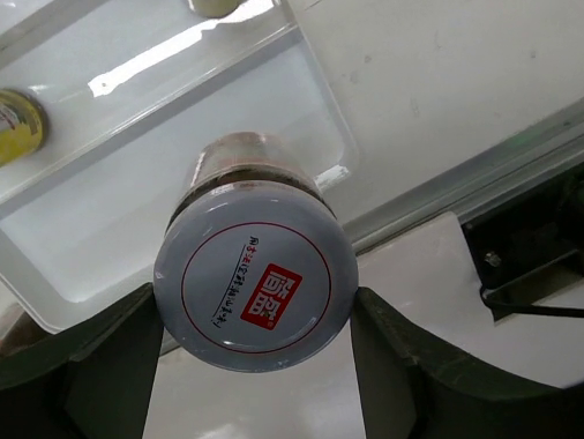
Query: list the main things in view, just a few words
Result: Lidded jar, gripper fingers, white tray, yellow container, black cable
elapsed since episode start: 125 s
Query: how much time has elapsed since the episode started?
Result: 125 s
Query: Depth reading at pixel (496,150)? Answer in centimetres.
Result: 36.7
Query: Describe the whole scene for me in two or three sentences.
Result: A jar with a pale lid sits between two dark gripper fingers, with a red square logo and Chinese characters on its top. Behind it are white trays, with a yellow container at the left edge. A dark gap with a black cable shows on the right.
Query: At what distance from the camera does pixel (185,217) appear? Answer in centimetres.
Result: 12.7
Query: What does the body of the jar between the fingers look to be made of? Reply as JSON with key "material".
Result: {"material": "clear glass or plastic"}
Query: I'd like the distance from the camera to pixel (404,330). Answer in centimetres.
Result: 10.2
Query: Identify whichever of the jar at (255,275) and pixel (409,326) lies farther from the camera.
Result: jar at (255,275)
